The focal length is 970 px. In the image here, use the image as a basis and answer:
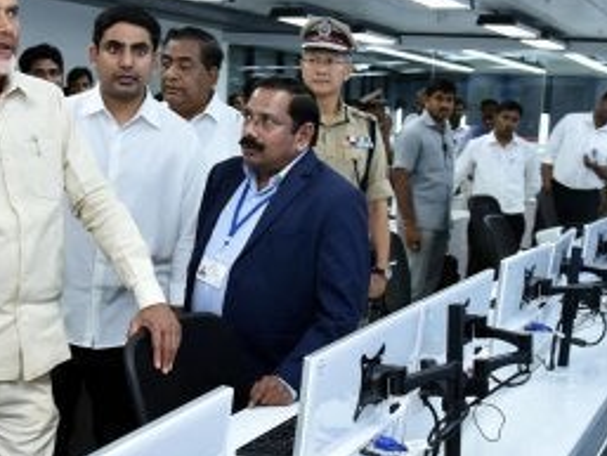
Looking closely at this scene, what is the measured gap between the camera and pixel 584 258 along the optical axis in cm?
373

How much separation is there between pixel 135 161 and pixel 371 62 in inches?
507

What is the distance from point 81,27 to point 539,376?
859cm

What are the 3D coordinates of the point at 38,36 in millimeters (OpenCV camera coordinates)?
(-2707, -1969, 9730)

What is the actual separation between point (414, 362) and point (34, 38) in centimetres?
857

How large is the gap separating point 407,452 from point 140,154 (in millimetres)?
1165

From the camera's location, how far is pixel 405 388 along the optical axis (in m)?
1.66

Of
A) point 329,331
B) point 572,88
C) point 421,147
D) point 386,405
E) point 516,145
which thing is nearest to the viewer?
point 386,405

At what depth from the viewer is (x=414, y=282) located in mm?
5319

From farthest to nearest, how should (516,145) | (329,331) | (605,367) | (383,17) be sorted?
(383,17) → (516,145) → (605,367) → (329,331)

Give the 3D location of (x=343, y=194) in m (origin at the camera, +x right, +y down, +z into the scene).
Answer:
(0.09, -0.08, 2.33)

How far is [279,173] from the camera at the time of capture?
2.40 meters

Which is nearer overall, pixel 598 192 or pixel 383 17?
pixel 598 192

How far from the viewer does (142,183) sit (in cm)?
260

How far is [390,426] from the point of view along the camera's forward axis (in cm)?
177

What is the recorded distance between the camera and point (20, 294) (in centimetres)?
184

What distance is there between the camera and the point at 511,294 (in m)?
2.72

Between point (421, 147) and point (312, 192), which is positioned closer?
point (312, 192)

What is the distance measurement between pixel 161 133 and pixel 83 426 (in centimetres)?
111

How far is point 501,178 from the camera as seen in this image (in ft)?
20.9

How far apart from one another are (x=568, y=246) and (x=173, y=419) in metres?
2.60

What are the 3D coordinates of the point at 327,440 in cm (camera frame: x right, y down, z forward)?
(4, 33, 150)

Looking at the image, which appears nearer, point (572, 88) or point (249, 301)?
point (249, 301)
